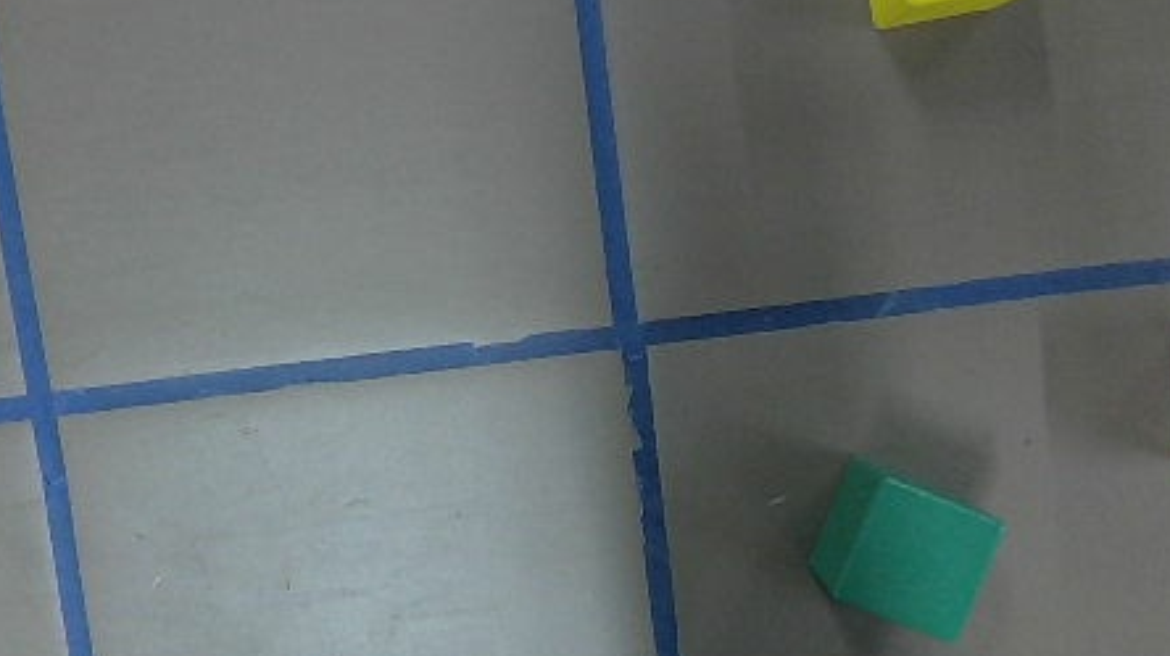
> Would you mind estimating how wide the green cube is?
2.4 in
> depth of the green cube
17.9 in
